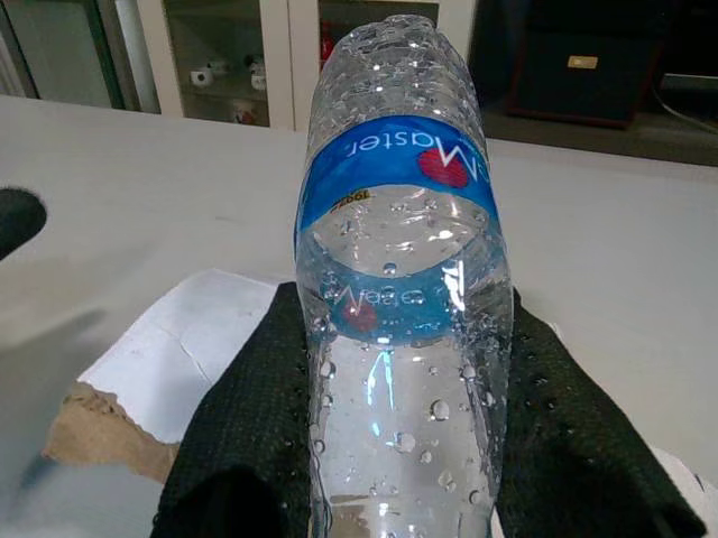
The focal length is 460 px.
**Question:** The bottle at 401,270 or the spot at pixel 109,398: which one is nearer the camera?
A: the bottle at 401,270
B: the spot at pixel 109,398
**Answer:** A

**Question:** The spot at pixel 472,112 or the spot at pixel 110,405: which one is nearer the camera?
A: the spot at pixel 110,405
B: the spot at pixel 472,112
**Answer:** B

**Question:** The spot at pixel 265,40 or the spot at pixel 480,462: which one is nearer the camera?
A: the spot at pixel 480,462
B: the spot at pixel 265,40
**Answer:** A

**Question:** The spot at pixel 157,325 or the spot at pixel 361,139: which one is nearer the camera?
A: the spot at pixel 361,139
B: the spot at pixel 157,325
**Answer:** A

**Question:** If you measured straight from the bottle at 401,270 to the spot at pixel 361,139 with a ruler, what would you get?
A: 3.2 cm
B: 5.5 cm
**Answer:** A

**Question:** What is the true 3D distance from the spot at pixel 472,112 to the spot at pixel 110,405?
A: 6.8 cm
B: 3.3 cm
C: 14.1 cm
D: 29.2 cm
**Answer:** C

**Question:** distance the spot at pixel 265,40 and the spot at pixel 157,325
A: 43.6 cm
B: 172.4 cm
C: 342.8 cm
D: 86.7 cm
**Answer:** D

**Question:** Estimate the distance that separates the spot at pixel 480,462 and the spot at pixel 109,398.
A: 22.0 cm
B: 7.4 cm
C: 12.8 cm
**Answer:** C

